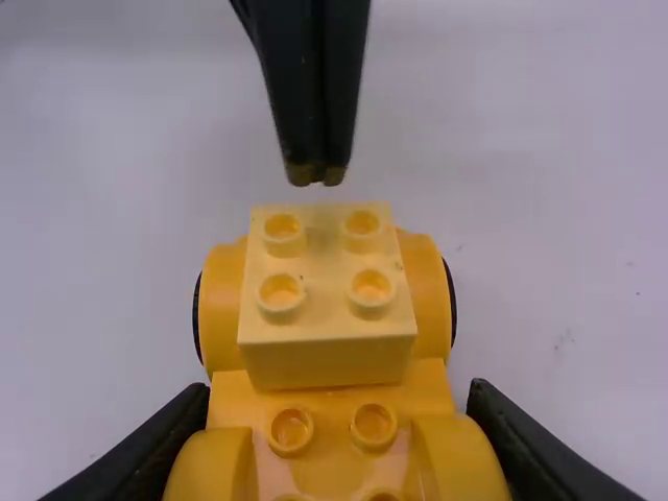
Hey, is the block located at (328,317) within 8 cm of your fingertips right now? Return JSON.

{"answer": true}

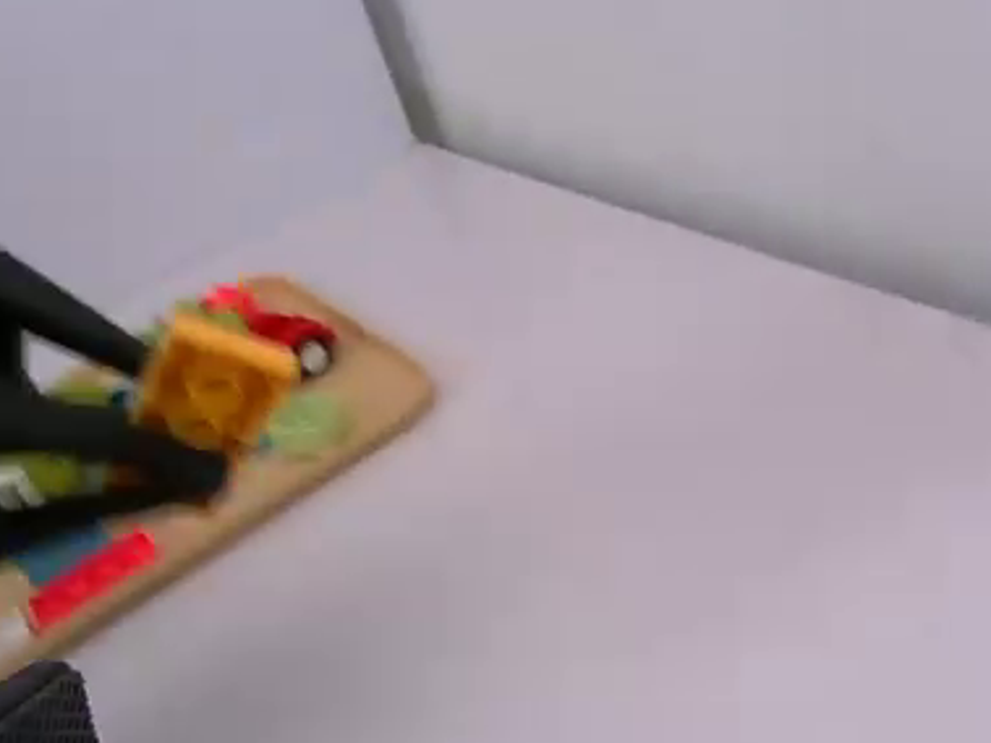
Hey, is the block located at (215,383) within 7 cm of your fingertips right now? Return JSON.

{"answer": false}

